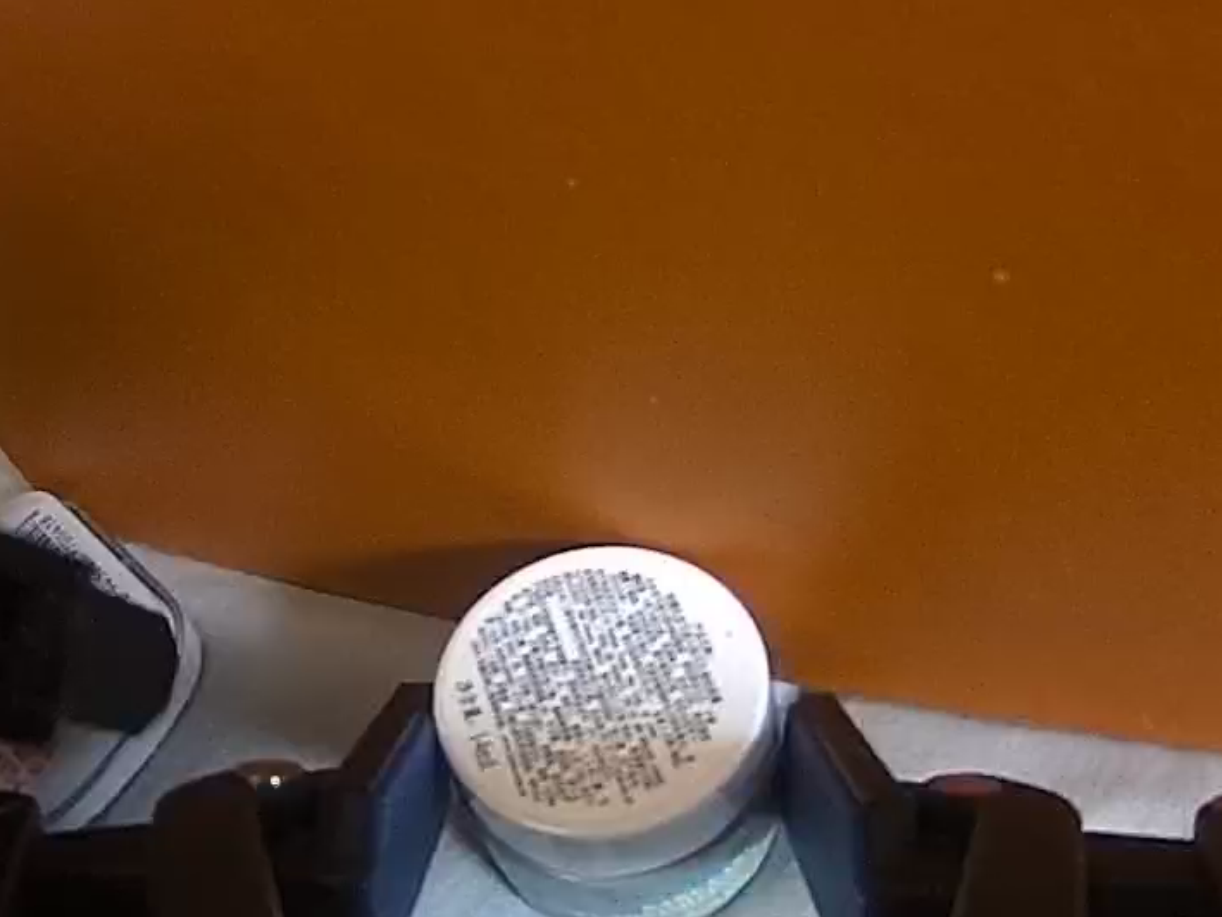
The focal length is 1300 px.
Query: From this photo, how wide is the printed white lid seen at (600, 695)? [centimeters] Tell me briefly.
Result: It's about 3 centimetres across.
